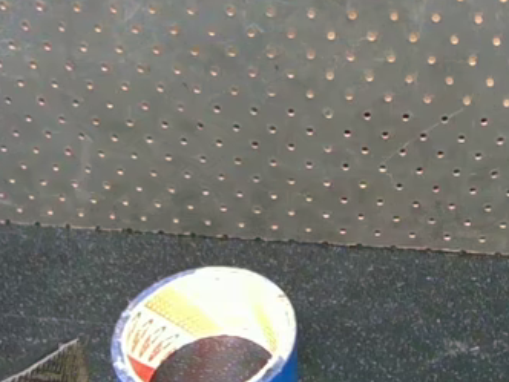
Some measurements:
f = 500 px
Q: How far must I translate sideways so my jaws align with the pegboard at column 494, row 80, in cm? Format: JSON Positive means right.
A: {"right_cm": 10.6}
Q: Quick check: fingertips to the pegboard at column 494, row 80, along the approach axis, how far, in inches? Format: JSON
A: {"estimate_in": 9.5}
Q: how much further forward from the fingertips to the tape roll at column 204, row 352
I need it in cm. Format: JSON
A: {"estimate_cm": 14.0}
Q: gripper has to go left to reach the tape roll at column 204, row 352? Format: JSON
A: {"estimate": true}
